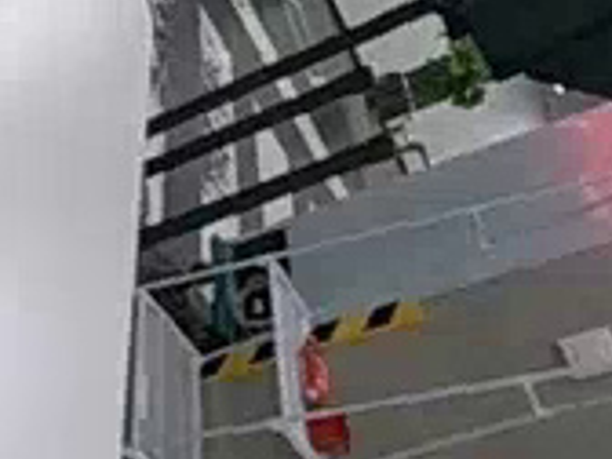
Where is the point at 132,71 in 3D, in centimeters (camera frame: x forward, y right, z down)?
(71.1, -15.8, -14.5)

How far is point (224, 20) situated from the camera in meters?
5.05

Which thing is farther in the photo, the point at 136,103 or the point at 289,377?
the point at 289,377

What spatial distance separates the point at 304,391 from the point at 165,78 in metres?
1.93

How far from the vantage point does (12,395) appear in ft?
1.24

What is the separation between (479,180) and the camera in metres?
2.66

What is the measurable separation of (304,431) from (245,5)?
15.041 feet

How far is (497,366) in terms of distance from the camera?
2.20m

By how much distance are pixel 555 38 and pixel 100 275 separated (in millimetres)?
1765

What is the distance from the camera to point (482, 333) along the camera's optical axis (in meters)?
2.28

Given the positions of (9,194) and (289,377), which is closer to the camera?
(9,194)

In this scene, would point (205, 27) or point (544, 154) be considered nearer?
point (544, 154)

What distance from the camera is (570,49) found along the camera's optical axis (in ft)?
6.83

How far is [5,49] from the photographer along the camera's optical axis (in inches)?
19.69

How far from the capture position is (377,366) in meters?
2.34

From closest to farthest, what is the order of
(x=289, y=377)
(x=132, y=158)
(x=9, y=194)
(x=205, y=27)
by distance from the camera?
1. (x=9, y=194)
2. (x=132, y=158)
3. (x=289, y=377)
4. (x=205, y=27)

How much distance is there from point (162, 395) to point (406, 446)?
0.67 meters

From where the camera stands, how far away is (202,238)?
3060 mm

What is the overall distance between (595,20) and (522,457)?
3.434ft

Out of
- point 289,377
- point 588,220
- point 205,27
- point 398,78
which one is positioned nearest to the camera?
point 289,377

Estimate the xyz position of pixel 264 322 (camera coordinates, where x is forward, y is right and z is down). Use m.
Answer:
(2.628, -0.146, 0.306)

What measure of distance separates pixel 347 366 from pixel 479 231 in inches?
20.80

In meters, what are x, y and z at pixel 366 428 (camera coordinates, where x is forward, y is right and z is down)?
(2.183, 0.151, 0.534)
